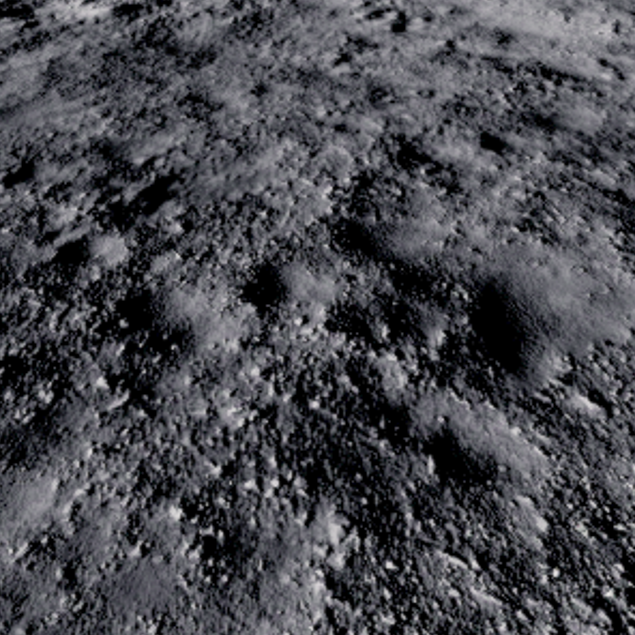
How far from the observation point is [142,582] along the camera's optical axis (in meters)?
3.67

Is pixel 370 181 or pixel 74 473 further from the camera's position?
pixel 370 181

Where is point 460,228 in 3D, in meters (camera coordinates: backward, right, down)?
(-6.60, 1.39, -0.90)

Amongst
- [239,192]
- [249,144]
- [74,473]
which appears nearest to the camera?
[74,473]

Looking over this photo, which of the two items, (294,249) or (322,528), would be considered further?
(294,249)

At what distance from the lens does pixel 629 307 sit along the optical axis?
5.43 metres

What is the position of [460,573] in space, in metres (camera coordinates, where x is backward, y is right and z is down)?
(-3.66, 0.71, 1.22)

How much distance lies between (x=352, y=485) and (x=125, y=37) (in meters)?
12.9

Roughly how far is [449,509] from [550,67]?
9161mm

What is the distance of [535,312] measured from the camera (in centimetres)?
544

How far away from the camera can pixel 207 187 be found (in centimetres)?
760

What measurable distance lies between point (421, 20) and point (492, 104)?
16.9 ft

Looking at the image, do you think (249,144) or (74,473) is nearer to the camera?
(74,473)

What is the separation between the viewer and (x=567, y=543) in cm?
379

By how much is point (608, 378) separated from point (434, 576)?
1986mm

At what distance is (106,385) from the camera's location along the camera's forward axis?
491 cm

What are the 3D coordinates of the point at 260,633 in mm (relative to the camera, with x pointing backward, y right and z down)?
(-3442, -253, 1385)

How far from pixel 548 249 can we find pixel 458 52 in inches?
275

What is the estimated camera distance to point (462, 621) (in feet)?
11.4

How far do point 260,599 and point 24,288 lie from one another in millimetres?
3660

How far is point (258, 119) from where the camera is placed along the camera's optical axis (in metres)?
9.45

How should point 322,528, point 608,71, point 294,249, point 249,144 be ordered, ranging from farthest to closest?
point 608,71, point 249,144, point 294,249, point 322,528

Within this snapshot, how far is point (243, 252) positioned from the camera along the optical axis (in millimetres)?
6398
